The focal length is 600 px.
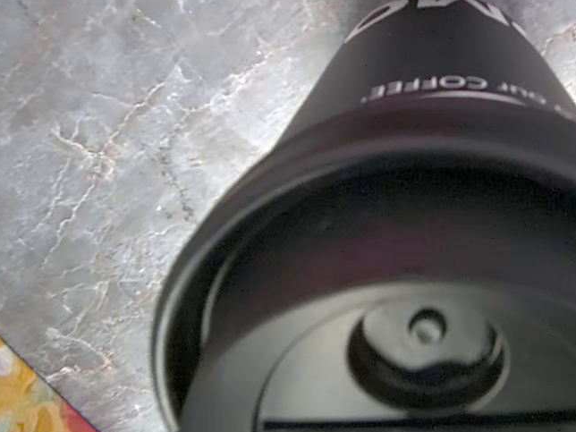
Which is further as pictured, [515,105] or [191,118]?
[191,118]

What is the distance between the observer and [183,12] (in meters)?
0.188

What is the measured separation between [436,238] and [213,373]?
3.1 centimetres

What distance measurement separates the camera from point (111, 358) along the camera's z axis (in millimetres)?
278

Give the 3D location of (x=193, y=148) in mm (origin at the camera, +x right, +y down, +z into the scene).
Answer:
(-29, -23, 214)

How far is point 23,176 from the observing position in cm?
23.5

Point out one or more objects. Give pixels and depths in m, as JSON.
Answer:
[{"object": "small black lidded paper cup", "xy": [439, 259], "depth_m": 0.065}]

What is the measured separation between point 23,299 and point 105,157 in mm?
75

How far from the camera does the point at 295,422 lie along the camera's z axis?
84 millimetres

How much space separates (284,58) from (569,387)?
13.9 cm

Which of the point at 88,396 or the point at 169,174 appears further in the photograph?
the point at 88,396

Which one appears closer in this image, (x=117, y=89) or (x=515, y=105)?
(x=515, y=105)

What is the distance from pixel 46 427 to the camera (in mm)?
285

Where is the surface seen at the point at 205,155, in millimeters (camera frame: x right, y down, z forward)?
(-25, -20, 214)

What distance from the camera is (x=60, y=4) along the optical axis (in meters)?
0.196

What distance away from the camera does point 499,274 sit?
63 mm

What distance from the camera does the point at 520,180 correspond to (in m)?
0.070
